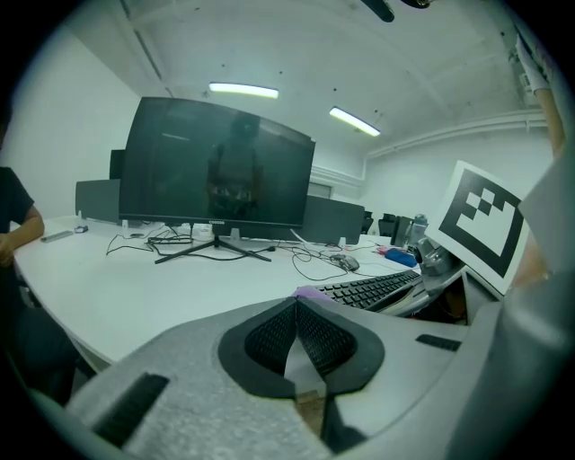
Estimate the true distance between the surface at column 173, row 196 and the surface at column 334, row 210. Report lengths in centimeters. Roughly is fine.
approx. 68 cm
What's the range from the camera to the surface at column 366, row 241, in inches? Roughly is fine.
approx. 41 in
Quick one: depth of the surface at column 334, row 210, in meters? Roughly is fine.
approx. 0.70 m
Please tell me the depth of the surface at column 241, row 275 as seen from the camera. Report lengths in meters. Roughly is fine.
approx. 0.31 m
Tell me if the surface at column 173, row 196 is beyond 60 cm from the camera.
no
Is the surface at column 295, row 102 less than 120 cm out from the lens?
no
